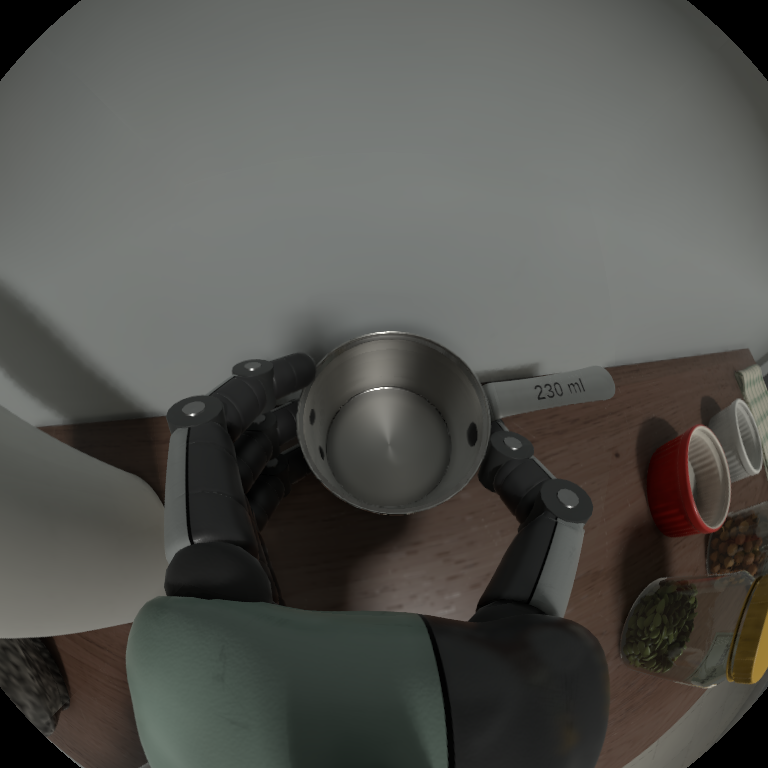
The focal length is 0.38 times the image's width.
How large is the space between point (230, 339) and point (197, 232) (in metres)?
0.059

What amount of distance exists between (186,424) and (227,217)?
6.3 centimetres

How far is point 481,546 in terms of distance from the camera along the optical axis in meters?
0.148

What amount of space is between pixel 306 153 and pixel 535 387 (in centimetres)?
12.9

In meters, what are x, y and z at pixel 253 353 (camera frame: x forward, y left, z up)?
(0.138, 0.065, 0.015)

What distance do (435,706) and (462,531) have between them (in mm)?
153

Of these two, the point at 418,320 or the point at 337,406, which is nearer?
the point at 418,320

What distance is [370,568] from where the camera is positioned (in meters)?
0.141

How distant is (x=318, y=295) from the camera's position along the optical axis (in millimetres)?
112

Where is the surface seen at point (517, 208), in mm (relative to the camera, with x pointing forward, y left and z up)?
(84, -47, 62)

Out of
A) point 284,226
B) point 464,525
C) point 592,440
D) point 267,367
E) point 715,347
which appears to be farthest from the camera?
point 715,347

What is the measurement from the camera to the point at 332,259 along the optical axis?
98 mm

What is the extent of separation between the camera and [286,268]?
97mm

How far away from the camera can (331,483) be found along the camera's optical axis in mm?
111

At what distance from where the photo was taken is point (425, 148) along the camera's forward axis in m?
0.065

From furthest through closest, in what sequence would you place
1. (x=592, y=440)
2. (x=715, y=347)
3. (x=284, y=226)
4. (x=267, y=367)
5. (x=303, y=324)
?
(x=715, y=347) → (x=592, y=440) → (x=303, y=324) → (x=267, y=367) → (x=284, y=226)

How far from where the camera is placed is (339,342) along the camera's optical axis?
14.2 centimetres

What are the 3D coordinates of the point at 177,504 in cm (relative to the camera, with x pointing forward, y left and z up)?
(4.2, 3.8, -2.2)

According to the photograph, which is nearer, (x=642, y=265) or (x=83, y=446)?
(x=642, y=265)

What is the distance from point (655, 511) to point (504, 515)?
14.1 cm

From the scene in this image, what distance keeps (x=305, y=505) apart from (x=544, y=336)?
175 millimetres

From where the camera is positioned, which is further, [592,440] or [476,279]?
[592,440]

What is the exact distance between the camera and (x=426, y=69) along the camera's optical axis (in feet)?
0.140
